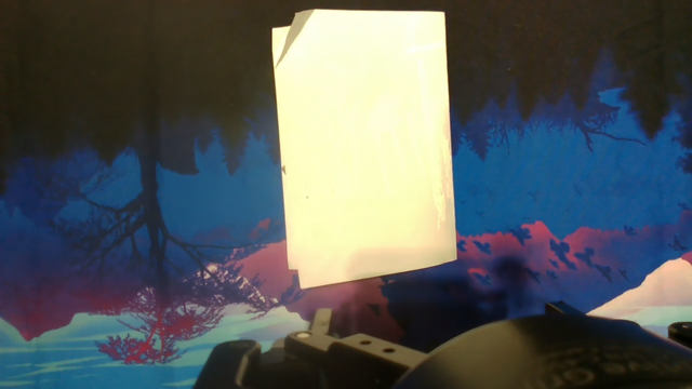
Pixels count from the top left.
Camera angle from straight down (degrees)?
1

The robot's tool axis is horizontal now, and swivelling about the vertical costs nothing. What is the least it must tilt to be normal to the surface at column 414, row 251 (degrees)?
62

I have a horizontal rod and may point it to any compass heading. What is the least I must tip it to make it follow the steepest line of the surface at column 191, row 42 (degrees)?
0

